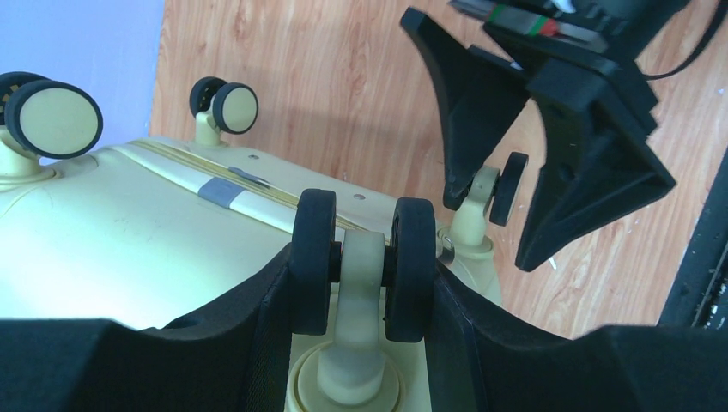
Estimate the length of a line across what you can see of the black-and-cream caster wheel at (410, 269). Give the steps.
Actual span: about 4.9 cm
Edges: (403, 341), (418, 199)
Span in the image = sqrt((418 - 403)^2 + (341 - 199)^2) = 143 px
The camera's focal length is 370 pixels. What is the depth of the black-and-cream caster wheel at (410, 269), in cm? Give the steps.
Distance from the camera = focal length * actual span / span in the image = 370 * 4.9 / 143 = 12.7 cm
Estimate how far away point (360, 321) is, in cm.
12.4
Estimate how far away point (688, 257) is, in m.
0.335
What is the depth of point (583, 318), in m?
0.371
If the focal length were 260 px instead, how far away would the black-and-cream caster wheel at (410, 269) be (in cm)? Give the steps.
Distance from the camera = focal length * actual span / span in the image = 260 * 4.9 / 143 = 8.9 cm
